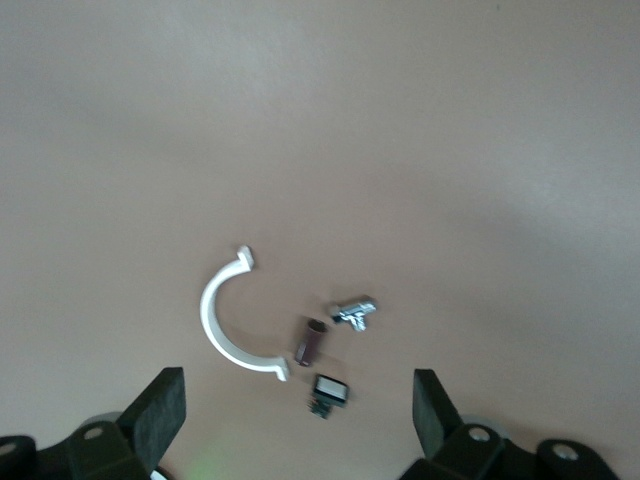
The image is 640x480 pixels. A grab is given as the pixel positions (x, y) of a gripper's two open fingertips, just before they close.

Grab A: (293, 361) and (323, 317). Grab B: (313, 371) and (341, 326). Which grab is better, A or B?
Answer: A

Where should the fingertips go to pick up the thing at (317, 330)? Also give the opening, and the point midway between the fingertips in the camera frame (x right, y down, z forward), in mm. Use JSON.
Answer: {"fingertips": [[295, 335], [325, 347]], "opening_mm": 45, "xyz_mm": [-18, 138, 549]}

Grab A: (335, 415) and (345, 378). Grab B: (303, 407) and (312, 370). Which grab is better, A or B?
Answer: A

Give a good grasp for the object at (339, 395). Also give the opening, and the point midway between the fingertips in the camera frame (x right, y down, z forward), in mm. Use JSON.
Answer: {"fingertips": [[320, 420], [336, 374]], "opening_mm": 88, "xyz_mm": [8, 227, 572]}

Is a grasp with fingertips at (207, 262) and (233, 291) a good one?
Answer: Yes

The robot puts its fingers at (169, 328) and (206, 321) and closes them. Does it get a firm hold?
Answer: No

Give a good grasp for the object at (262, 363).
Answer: [[200, 329], [227, 321]]

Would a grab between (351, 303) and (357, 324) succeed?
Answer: No

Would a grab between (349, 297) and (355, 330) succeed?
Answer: Yes

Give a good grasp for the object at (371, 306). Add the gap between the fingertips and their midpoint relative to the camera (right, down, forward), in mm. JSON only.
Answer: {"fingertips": [[350, 294], [358, 332]], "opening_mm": 58, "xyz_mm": [43, 95, 531]}

